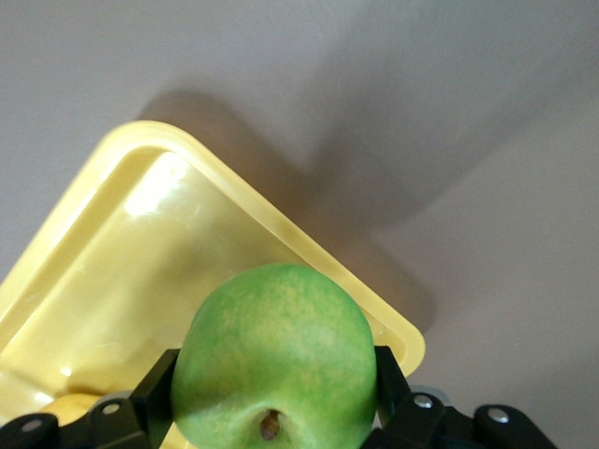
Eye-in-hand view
distance from camera to the apple at (276, 355)	11.9 cm
point (321, 109) vs point (577, 354) closest	point (321, 109)
measured depth of point (510, 68)	19.4 cm
distant one of point (530, 174), point (427, 427)	point (530, 174)
camera depth of point (183, 433)	12.4 cm
distance from camera to point (76, 156)	22.2 cm
direct distance the apple at (276, 355)–point (577, 354)	30.7 cm
Euclidean point (321, 109)–point (183, 433)	16.9 cm
